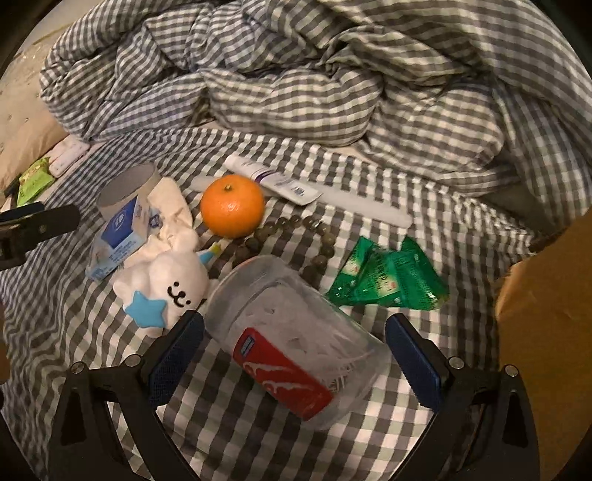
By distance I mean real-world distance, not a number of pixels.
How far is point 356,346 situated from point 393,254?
81mm

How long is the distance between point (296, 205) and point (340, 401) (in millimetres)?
173

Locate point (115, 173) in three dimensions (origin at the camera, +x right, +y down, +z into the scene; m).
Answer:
(-0.269, -0.112, 0.247)

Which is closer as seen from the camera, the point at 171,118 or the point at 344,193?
the point at 344,193

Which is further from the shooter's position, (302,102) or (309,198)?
(302,102)

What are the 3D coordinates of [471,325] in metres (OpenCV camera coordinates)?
(0.151, 0.066, 0.145)

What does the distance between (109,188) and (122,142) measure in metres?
0.155

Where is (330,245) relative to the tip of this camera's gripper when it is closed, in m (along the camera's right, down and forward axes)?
(0.027, -0.039, 0.060)

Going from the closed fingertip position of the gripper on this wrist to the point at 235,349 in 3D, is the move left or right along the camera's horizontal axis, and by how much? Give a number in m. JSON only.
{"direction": "left", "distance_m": 0.030}

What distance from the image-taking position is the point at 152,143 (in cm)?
28.8

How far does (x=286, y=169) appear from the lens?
24.4cm

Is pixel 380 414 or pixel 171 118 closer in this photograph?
pixel 380 414

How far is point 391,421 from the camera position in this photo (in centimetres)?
10.8

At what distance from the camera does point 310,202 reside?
0.196 m

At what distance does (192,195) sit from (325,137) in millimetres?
177

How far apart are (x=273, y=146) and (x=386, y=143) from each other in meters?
0.147

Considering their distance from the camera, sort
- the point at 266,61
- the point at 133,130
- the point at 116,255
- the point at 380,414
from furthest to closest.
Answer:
the point at 133,130 → the point at 266,61 → the point at 116,255 → the point at 380,414

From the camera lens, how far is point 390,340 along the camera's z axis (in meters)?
0.099

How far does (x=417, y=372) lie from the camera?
0.231 feet

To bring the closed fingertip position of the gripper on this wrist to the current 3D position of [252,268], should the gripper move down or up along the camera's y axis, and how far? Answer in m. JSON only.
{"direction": "up", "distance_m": 0.026}

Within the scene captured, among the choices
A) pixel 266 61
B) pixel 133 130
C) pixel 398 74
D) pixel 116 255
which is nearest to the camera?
pixel 116 255

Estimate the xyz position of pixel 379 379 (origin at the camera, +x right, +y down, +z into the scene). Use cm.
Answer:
(5.5, 8.7, 12.7)

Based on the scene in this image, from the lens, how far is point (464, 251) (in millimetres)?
194

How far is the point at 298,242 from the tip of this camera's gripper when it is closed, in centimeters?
7.4

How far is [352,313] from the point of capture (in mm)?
157

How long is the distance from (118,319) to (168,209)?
103 millimetres

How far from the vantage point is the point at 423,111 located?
206 mm
